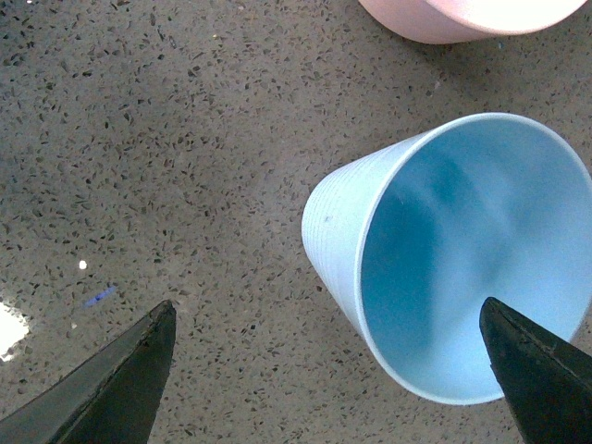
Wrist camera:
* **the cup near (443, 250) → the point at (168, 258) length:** 11.4 cm
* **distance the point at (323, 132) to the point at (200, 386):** 12.3 cm
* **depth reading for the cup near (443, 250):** 15.3 cm
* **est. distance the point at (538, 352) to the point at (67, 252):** 15.3 cm
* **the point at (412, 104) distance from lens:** 17.4 cm
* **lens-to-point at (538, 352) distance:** 7.8 cm
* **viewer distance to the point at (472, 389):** 10.0 cm
